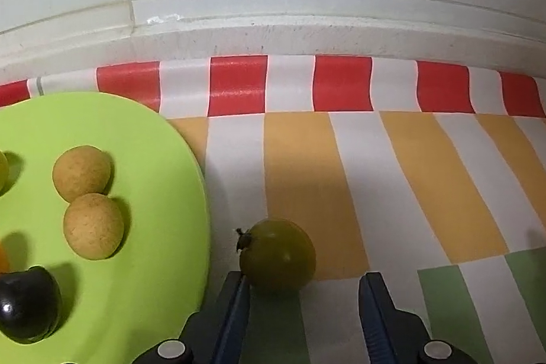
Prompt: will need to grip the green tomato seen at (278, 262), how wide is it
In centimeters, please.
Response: Close to 2.7 centimeters.

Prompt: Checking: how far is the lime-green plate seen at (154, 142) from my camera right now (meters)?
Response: Somewhere near 0.161 meters.

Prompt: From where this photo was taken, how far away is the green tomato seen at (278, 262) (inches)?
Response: Roughly 4.8 inches from the viewpoint.

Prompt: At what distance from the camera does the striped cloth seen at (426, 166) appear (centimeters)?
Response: Close to 19.0 centimeters.

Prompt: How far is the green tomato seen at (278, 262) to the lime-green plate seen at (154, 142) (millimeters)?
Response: Roughly 88 millimeters.

